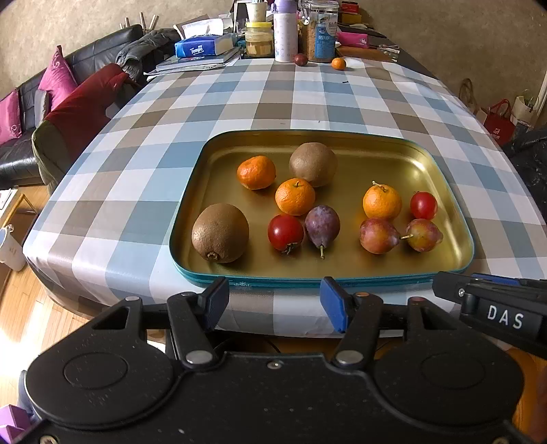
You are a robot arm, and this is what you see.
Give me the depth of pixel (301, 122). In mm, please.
406
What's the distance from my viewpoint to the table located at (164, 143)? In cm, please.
38.7
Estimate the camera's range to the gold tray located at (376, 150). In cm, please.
33.7
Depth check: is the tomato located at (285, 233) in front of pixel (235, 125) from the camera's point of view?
Yes.
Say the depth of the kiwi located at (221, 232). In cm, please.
21.8
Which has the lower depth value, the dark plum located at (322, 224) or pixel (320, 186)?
dark plum located at (322, 224)
